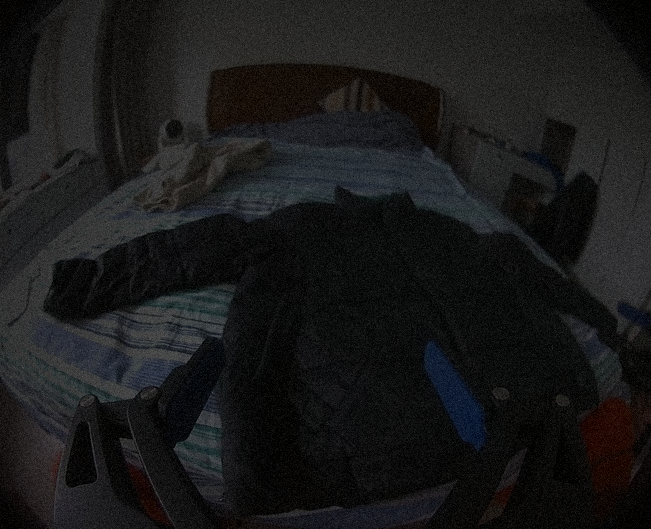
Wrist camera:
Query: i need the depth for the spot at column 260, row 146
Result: Roughly 36.8 in
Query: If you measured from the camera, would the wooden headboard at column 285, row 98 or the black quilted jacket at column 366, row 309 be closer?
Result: The black quilted jacket
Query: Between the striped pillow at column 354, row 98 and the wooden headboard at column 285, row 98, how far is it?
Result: Roughly 19.3 in
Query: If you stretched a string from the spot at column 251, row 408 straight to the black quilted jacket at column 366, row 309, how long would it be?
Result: Roughly 6.9 in
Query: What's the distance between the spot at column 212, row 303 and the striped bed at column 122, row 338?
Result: Roughly 5.7 in
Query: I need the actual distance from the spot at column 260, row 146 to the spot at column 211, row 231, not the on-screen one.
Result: Roughly 27.2 in
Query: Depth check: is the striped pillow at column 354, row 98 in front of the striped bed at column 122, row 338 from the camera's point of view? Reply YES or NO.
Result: NO
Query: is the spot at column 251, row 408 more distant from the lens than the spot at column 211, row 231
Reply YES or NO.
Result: NO
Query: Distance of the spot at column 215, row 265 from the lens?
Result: Roughly 14.0 in
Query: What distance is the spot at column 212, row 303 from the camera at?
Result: Roughly 13.0 in
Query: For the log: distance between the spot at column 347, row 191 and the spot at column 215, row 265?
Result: Roughly 15.6 in
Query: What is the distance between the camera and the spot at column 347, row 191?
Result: Roughly 24.4 in
